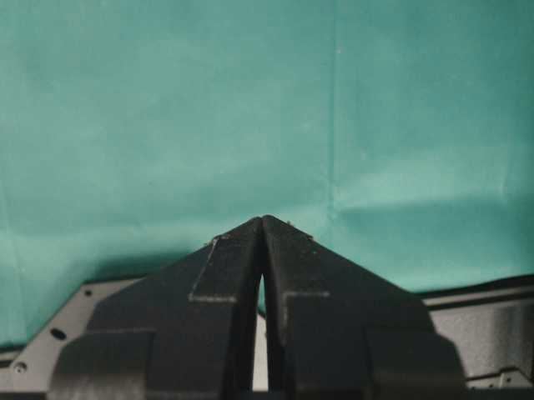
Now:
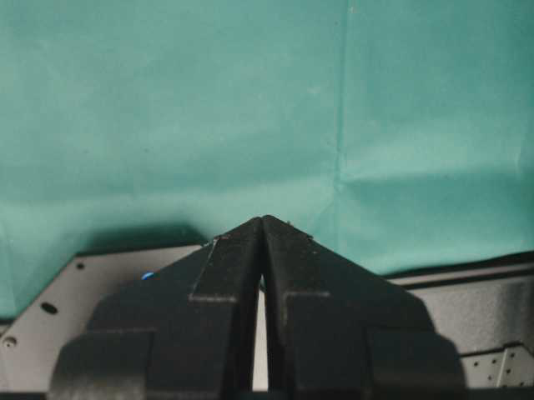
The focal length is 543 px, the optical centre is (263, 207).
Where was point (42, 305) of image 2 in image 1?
[52, 331]
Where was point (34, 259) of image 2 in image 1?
[44, 287]
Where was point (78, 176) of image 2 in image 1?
[86, 208]
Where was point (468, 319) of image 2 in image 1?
[463, 343]
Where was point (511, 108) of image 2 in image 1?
[493, 139]
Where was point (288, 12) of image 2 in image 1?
[280, 55]
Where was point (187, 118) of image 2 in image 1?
[188, 153]
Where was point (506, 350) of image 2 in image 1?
[503, 375]
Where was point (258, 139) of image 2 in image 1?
[254, 171]
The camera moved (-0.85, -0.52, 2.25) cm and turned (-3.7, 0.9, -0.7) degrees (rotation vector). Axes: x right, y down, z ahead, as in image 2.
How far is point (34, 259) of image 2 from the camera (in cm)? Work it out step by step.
In image 1: (44, 287)
Lens distortion: small
Without the rotation = (44, 287) rotated by (3.7, -0.9, 0.7) degrees = (35, 249)
Shift in y = 249 - 259 = -10 px
Pixels from centre = 249 - 207 = 42 px
Depth = (focal length * move down - pixels from centre * move ahead) / shift = (543 * (-0.52) - 42 * 2.25) / (-10) = (-282.36 - 94.5) / (-10) = -376.86 / (-10) = 37.7 cm
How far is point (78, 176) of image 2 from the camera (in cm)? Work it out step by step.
In image 1: (86, 208)
Lens distortion: small
Without the rotation = (86, 208) rotated by (3.7, -0.9, 0.7) degrees = (76, 171)
Shift in y = 171 - 176 = -5 px, too small to triangulate
Depth by eye: about 36.3 cm
